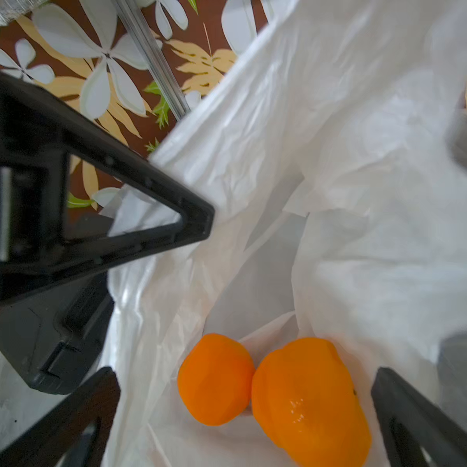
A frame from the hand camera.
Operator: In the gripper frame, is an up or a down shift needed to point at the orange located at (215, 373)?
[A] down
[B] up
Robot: [A]
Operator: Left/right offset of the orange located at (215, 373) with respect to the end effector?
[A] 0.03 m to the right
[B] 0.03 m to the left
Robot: [B]
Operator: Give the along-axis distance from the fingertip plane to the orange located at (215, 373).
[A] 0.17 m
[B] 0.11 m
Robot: [B]
